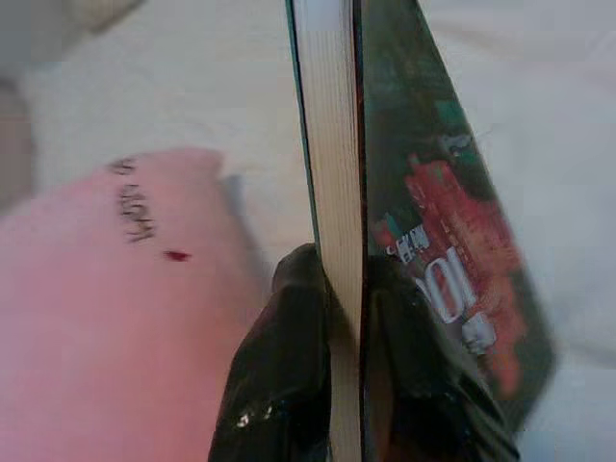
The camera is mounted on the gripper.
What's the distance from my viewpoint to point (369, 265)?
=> 8.4 cm.
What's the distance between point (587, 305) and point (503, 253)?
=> 4.5 cm.
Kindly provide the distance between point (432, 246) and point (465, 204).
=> 5.8 cm.
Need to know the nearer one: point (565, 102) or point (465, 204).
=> Point (465, 204).
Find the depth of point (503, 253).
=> 21.2 cm.
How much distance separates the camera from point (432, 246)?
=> 15.6 cm.
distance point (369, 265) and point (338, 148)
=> 2.5 cm.
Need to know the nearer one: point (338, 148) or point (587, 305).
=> Point (338, 148).
